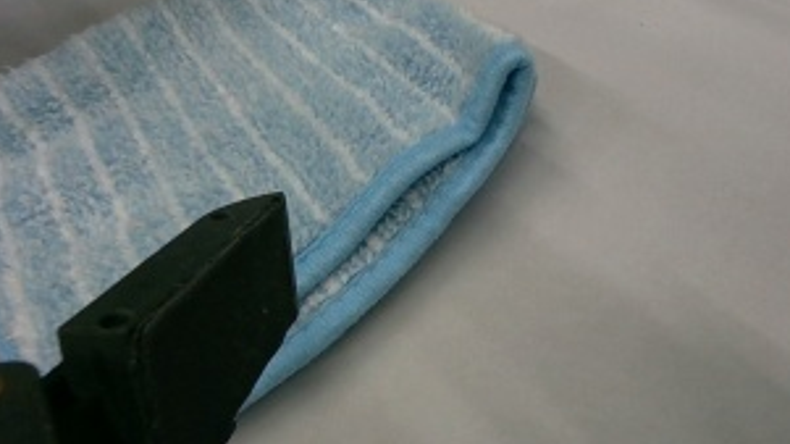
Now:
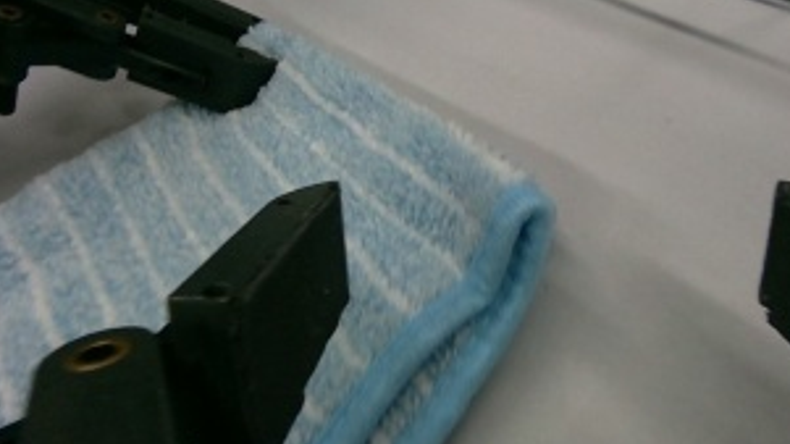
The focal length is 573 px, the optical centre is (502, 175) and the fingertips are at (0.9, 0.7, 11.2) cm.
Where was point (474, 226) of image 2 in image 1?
[469, 79]
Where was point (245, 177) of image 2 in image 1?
[271, 47]
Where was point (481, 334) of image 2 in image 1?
[465, 167]
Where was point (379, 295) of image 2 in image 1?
[385, 131]
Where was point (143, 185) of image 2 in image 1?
[173, 51]
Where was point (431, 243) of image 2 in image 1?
[431, 97]
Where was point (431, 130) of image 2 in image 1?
[439, 7]
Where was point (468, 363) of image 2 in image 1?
[453, 188]
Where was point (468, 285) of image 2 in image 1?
[460, 125]
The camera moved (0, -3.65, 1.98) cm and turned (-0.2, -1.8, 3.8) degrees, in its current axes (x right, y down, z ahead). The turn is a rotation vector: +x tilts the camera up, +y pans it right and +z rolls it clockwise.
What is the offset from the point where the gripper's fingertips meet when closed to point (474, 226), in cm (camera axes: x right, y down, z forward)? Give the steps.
Match in image 1: (469, 79)
Lens distortion: small
Without the rotation = (469, 79) rotated by (0.2, 1.8, -3.8) degrees = (481, 79)
Shift in y = 79 − 226 = -147 px
Pixels from centre = 79 − 175 = -96 px
Depth = (focal length × move down − pixels from centre × move ahead) ÷ shift = (573 × (-3.65) − (-96) × 1.98) ÷ (-147) = (-2091.45 − (-190.08)) ÷ (-147) = -1901.37 ÷ (-147) = 12.9 cm
Right of the camera = (x − centre x) × depth ÷ focal length = (474 − 502) × 12.9 ÷ 573 = -0.6 cm
Down from the camera = (y − centre y) × depth ÷ focal length = (226 − 175) × 12.9 ÷ 573 = 1.1 cm
Offset = (right, down, depth) − fingertips = (-0.6, 1.1, 12.9) − (0.9, 0.7, 11.2) = (-1.5, 0.4, 1.7) cm
Would the fingertips close on that exact spot? maybe
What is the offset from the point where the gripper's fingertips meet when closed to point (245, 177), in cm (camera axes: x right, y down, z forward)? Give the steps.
Match in image 1: (271, 47)
Lens distortion: small
Without the rotation = (271, 47) rotated by (0.2, 1.8, -3.8) degrees = (284, 61)
Shift in y = 61 − 177 = -116 px
Pixels from centre = 61 − 175 = -114 px
Depth = (focal length × move down − pixels from centre × move ahead) ÷ shift = (573 × (-3.65) − (-114) × 1.98) ÷ (-116) = (-2091.45 − (-225.72)) ÷ (-116) = -1865.73 ÷ (-116) = 16.1 cm
Right of the camera = (x − centre x) × depth ÷ focal length = (245 − 502) × 16.1 ÷ 573 = -7.2 cm
Down from the camera = (y − centre y) × depth ÷ focal length = (177 − 175) × 16.1 ÷ 573 = 0.1 cm
Offset = (right, down, depth) − fingertips = (-7.2, 0.1, 16.1) − (0.9, 0.7, 11.2) = (-8.1, -0.6, 4.9) cm
Would the fingertips close on that exact spot? no
